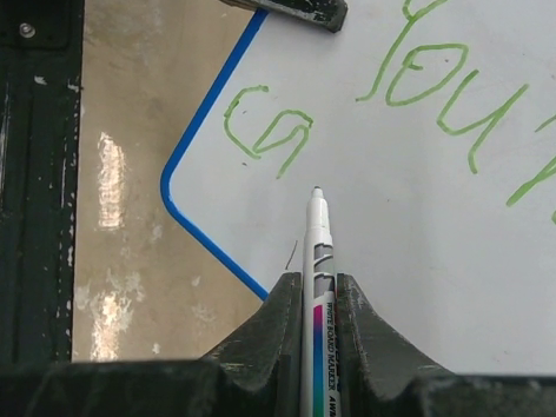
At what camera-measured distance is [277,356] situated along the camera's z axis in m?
0.082

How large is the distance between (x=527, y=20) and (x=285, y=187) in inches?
5.09

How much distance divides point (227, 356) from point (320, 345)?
37mm

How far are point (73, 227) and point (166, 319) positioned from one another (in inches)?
4.76

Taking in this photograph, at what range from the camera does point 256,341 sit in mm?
90

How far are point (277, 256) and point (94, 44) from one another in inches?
14.63

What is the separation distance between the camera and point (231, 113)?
242 millimetres

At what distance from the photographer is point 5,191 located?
444 millimetres

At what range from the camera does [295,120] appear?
0.228 metres

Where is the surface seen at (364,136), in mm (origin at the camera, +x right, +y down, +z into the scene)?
(41, -34, 215)

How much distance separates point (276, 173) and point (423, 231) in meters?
0.078

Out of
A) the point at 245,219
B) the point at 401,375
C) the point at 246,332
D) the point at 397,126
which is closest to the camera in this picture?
the point at 401,375

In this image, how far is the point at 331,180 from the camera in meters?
0.224

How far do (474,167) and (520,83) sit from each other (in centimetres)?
3.9

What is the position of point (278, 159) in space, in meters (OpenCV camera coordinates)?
(0.001, -0.024, 0.234)

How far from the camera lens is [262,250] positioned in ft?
0.805

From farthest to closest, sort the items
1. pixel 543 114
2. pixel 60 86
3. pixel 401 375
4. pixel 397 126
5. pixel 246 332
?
pixel 60 86 > pixel 397 126 > pixel 543 114 > pixel 246 332 > pixel 401 375

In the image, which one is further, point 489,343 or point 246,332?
point 489,343

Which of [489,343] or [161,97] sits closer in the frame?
[489,343]

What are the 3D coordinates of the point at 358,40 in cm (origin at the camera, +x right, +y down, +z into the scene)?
(3.7, -7.6, 21.1)

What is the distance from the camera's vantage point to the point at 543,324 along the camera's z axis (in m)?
0.192

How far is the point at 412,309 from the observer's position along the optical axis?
0.215 metres
